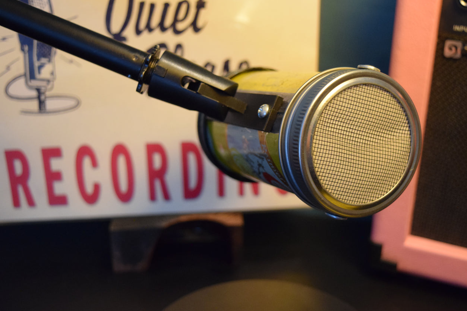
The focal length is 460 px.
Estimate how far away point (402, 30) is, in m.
0.30
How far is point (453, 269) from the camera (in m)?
0.32
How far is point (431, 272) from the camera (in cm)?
32.4
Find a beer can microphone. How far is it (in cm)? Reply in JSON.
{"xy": [324, 139], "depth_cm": 21.9}
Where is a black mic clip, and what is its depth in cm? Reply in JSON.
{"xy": [204, 92], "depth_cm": 24.4}
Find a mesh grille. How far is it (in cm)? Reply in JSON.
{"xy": [361, 144], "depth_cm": 22.8}
